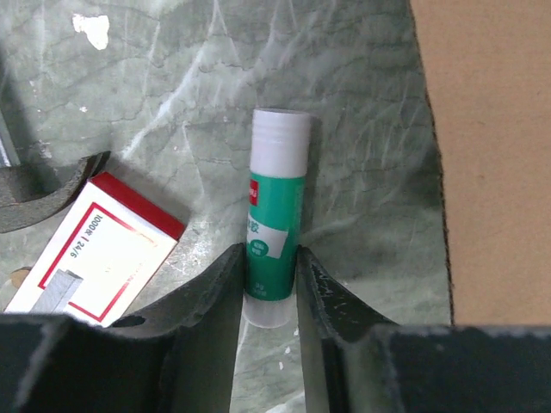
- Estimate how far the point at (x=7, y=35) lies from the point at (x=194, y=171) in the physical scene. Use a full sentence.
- The point at (x=7, y=35) lies at a distance from the point at (x=194, y=171) of about 0.076 m.
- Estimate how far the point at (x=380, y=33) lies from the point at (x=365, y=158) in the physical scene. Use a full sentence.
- The point at (x=380, y=33) lies at a distance from the point at (x=365, y=158) of about 0.044 m.
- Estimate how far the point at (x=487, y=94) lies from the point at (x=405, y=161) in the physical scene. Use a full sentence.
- The point at (x=487, y=94) lies at a distance from the point at (x=405, y=161) of about 0.065 m.
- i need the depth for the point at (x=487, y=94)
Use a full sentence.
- Looking through the camera, the point at (x=487, y=94) is about 0.077 m away.
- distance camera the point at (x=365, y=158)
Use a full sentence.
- The range from the camera to the point at (x=365, y=158) is 0.141 m.
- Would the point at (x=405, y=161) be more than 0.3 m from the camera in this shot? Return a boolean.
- false
